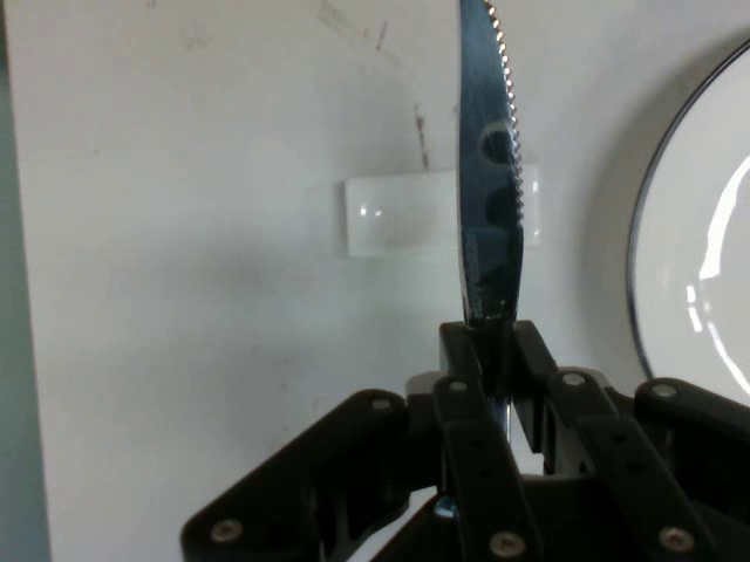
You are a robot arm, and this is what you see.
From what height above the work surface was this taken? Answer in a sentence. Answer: The lens's height over the work surface is 11.0 inches.
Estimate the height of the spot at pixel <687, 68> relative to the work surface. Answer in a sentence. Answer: Measured up from the work surface, the spot at pixel <687, 68> is at 0.0 inches.
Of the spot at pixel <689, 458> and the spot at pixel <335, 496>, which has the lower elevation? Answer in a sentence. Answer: The one that's lower is the spot at pixel <689, 458>.
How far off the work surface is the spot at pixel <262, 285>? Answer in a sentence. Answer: Relative to the work surface, the height of the spot at pixel <262, 285> is 0.0 inches.
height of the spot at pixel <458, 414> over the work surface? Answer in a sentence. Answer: The spot at pixel <458, 414> is 5.7 inches above the work surface.
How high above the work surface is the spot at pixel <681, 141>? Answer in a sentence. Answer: Measured up from the work surface, the spot at pixel <681, 141> is at 0.9 inches.
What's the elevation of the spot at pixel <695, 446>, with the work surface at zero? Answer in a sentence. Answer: Relative to the work surface, the height of the spot at pixel <695, 446> is 5.3 inches.
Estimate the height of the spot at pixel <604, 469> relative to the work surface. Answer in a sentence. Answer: Relative to the work surface, the height of the spot at pixel <604, 469> is 6.6 inches.
